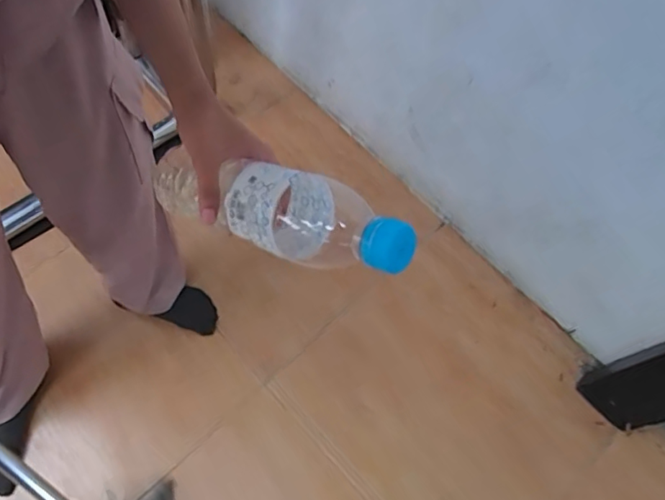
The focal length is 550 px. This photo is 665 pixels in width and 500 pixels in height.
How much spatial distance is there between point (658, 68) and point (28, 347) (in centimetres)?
98.3

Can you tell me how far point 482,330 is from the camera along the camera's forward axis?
1143 millimetres

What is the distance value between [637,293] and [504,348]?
0.252 m

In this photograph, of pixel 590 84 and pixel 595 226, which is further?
pixel 595 226

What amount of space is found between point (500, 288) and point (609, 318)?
0.208 meters

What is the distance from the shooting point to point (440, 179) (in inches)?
44.92

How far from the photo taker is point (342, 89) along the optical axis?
46.89 inches

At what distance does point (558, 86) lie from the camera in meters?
0.866

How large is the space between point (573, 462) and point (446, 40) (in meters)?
0.769

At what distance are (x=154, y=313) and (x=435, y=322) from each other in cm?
56.0

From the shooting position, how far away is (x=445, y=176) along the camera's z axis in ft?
3.703

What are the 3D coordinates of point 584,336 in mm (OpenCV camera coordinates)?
(463, 161, 1108)

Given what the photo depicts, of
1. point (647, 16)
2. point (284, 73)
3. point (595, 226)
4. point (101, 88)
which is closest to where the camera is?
point (101, 88)

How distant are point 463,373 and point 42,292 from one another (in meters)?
0.842

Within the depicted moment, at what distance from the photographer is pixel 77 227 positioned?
72.5 centimetres

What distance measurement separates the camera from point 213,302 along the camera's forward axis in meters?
1.080

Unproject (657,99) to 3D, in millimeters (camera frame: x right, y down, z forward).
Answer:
(403, -191, 747)

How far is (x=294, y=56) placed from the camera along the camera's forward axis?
49.47 inches

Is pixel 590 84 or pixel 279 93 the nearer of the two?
pixel 590 84

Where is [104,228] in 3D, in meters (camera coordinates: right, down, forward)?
(-0.318, -0.031, 0.720)

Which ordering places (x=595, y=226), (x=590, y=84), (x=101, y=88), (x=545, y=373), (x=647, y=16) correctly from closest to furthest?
(x=101, y=88), (x=647, y=16), (x=590, y=84), (x=595, y=226), (x=545, y=373)

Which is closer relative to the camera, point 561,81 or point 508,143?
point 561,81

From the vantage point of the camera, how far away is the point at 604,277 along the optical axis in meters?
1.007
